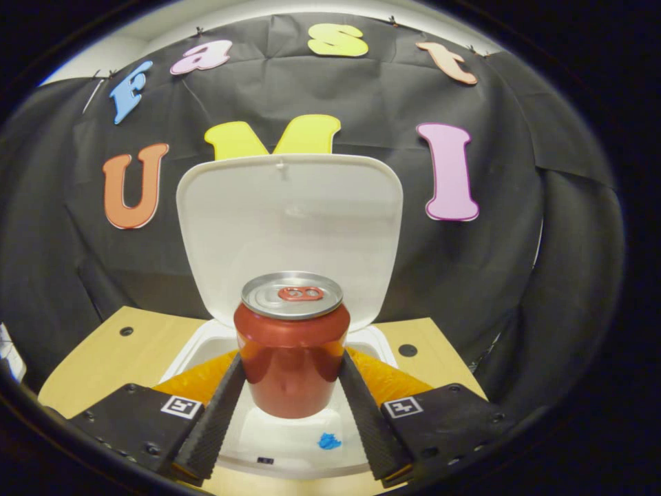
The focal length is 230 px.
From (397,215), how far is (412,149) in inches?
16.89

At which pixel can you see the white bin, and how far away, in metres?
(210, 344), 0.183 metres

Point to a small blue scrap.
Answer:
(327, 441)

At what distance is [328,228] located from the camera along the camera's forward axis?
18.3cm

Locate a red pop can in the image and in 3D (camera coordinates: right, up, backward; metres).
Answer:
[291,344], at (-0.016, -0.049, -0.087)

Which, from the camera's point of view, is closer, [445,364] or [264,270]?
[264,270]

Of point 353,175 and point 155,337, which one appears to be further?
point 155,337

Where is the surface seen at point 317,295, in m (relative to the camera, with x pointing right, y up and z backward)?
(-0.006, -0.028, -0.109)

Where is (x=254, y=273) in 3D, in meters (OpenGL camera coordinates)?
(-0.072, -0.027, -0.198)

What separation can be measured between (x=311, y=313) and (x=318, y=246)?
0.102 meters

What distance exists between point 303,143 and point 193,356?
532 mm

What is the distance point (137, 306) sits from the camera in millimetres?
562

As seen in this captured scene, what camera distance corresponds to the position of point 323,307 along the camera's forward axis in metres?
0.099

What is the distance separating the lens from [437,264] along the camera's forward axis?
1.891 feet

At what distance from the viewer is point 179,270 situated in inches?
20.97

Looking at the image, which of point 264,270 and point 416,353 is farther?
point 416,353

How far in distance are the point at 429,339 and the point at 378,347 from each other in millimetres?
470

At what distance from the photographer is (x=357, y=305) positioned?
22.0 cm

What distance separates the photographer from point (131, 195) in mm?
452

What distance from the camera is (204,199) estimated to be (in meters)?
0.162
